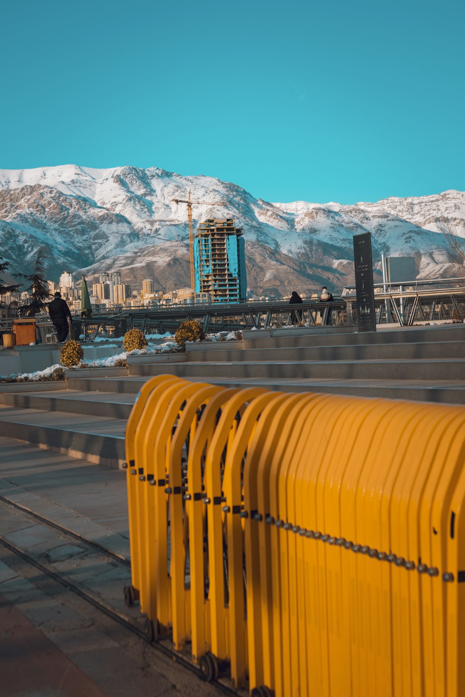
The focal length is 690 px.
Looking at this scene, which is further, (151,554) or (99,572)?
(99,572)

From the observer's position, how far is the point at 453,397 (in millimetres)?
6773

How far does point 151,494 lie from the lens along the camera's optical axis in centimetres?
359

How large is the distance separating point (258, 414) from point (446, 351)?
6876 millimetres

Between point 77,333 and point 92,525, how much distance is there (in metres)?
21.8

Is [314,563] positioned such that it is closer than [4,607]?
Yes

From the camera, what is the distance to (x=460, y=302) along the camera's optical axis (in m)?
18.3

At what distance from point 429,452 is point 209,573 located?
145cm

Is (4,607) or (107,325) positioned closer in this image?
(4,607)

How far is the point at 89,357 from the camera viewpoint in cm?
2189

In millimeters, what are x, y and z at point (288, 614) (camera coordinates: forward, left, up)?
(2643, -214, -1018)

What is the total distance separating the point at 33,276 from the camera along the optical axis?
53594mm

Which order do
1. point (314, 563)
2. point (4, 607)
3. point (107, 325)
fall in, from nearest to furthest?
point (314, 563)
point (4, 607)
point (107, 325)

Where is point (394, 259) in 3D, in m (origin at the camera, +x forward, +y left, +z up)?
(19.22, -4.49, 2.48)

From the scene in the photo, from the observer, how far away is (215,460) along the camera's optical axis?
3004 millimetres

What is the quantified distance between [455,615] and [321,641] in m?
0.68

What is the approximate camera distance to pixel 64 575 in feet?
15.1

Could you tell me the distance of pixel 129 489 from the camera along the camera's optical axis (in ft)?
12.9

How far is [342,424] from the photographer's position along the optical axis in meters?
2.48

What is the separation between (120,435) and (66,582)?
3736 mm

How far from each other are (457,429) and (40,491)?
5805mm

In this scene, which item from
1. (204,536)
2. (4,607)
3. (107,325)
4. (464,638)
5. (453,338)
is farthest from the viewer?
(107,325)

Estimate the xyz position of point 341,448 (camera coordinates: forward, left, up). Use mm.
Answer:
(2412, -378, -349)
